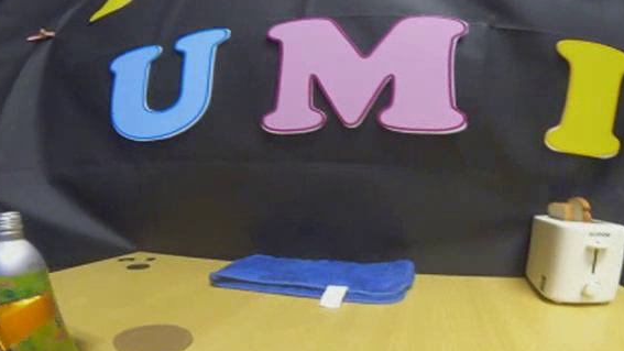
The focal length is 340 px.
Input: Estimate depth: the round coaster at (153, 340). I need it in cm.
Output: Approx. 30.8cm
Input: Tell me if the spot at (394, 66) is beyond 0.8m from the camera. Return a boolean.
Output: False
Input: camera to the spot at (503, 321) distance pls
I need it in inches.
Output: Approx. 13.5in
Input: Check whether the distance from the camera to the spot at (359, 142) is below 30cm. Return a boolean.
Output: False
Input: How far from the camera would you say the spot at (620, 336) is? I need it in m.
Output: Approx. 0.234m
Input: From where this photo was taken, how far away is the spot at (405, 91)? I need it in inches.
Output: Approx. 21.5in
